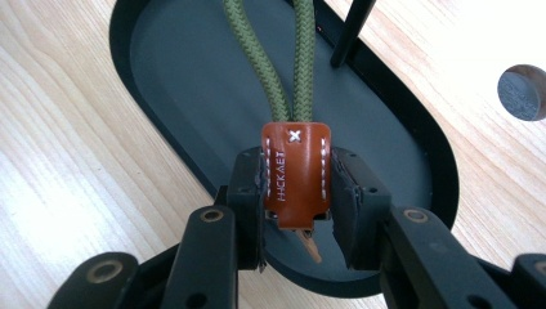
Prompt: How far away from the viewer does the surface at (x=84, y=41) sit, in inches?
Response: roughly 9.3 in

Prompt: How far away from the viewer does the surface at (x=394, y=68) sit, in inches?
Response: roughly 9.1 in

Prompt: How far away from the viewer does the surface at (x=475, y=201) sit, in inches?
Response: roughly 8.5 in

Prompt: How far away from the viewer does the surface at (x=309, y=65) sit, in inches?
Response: roughly 4.1 in

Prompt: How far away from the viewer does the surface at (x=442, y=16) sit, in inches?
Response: roughly 9.4 in

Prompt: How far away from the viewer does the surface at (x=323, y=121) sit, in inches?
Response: roughly 8.8 in

